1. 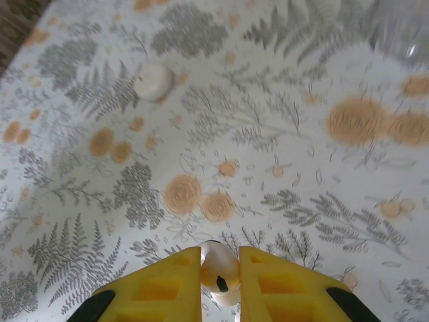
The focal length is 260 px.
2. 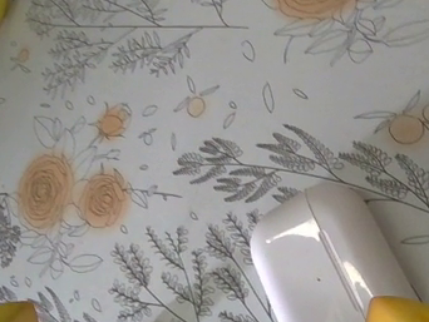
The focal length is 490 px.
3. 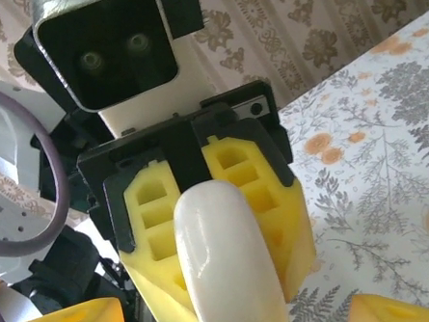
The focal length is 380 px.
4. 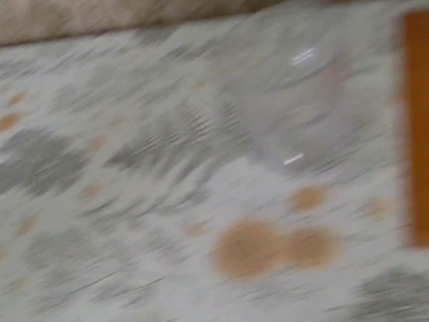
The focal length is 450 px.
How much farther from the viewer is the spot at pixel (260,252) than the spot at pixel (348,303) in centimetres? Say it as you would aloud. Four centimetres.
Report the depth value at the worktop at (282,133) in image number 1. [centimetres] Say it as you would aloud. Twenty-five centimetres.
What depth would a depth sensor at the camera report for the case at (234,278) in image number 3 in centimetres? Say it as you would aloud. Nine centimetres.
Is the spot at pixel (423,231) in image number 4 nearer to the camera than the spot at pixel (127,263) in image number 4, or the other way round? The spot at pixel (423,231) in image number 4.
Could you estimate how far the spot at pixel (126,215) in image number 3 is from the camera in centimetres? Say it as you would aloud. Thirteen centimetres.
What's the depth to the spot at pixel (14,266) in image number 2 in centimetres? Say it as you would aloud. Twenty-six centimetres.
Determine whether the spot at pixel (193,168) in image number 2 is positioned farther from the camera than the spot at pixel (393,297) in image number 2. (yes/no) Yes.
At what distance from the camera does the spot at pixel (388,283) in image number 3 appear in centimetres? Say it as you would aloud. Thirty-one centimetres.
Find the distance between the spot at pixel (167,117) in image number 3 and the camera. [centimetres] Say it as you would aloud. Eighteen centimetres.
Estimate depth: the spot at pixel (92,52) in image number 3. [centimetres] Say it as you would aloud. Thirteen centimetres.
